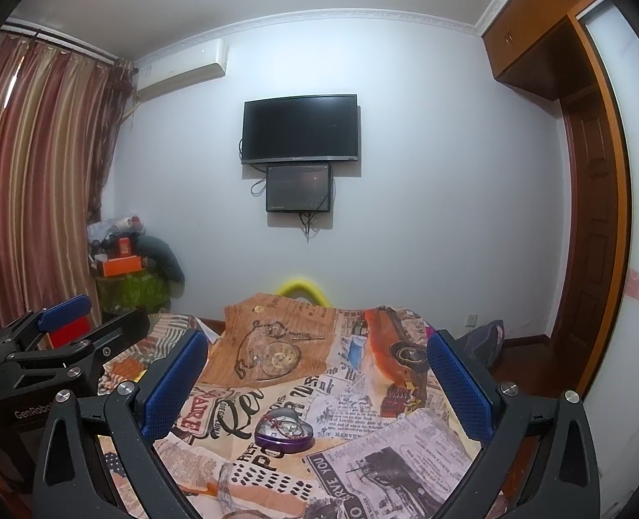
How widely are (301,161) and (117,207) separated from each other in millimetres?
1646

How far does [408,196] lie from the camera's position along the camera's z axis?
1504 mm

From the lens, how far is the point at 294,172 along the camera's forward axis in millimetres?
1482

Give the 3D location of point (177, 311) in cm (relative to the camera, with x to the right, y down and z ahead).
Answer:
(-112.3, 41.2, 182.6)

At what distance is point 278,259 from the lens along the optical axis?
65.57 inches

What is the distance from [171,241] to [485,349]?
2.26 m

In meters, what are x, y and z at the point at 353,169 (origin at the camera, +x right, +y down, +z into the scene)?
(0.209, -0.547, 1.513)

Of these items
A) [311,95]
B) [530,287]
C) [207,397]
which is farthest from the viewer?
[530,287]

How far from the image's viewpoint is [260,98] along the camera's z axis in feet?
4.87

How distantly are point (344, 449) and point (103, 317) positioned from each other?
1.94 meters

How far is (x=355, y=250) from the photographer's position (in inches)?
63.06

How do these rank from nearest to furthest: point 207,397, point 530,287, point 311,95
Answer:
point 207,397 < point 311,95 < point 530,287

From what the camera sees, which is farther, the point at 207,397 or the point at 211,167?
the point at 211,167

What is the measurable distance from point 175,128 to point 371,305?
1910 mm

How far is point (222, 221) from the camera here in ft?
5.44

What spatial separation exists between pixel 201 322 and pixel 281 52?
70.71 inches

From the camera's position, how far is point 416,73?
1.33 m

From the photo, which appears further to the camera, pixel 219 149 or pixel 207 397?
pixel 219 149

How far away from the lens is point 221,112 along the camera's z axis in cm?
152.5

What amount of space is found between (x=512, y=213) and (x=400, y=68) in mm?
1236

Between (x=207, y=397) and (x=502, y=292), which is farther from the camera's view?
(x=502, y=292)

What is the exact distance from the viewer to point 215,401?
462 mm

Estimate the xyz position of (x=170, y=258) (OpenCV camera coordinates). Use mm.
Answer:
(-1023, -10, 1588)
